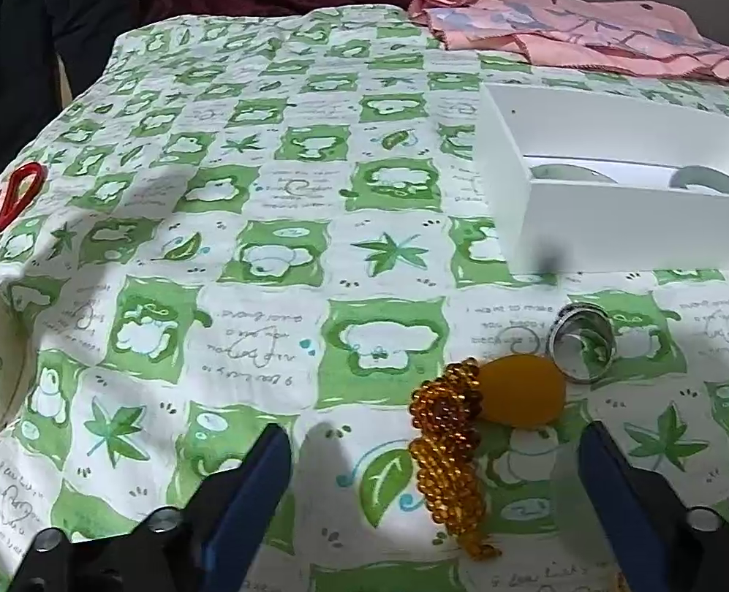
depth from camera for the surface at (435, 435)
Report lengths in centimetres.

12.0 centimetres

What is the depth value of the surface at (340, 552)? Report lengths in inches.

4.3 inches

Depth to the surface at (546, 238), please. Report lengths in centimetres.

16.2 centimetres

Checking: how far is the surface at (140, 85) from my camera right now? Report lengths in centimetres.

38.3 centimetres

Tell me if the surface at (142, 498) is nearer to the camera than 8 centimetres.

no

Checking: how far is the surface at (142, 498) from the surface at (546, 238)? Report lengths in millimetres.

171 millimetres

